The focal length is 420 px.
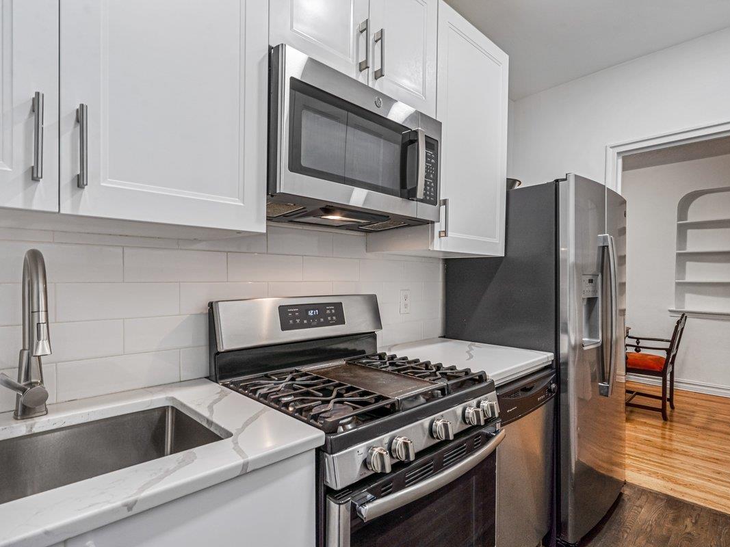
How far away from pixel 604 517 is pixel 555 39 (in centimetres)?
261

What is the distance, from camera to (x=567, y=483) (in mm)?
1868

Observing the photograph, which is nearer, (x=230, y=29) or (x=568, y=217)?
(x=230, y=29)

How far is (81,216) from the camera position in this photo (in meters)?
0.84

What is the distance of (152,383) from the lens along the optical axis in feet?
4.12

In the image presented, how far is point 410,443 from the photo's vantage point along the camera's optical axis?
1.03 metres

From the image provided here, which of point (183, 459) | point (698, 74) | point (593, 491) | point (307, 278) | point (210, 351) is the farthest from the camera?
point (698, 74)

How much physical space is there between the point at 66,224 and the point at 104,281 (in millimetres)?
237

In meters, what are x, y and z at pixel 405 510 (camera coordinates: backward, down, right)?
(-1.05, 0.59, 0.10)

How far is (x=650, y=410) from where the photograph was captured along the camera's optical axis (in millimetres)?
3740

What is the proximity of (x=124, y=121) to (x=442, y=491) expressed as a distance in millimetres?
1203

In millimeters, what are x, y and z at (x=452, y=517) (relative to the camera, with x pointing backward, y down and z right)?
(-1203, 693, 247)

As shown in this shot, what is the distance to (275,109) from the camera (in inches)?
44.8

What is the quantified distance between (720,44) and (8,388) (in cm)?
353

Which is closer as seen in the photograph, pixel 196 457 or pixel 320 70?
pixel 196 457

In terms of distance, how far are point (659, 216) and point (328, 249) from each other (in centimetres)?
443

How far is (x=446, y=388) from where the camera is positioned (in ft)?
4.18

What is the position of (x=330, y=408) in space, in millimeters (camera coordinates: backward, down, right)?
(-1064, 341, -88)

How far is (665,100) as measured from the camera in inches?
102

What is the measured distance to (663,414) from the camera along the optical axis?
141 inches

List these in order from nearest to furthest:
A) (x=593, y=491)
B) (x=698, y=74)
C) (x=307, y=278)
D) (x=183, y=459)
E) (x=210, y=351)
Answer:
(x=183, y=459) → (x=210, y=351) → (x=307, y=278) → (x=593, y=491) → (x=698, y=74)

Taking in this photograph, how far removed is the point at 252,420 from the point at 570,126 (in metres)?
2.96

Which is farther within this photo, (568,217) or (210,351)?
(568,217)
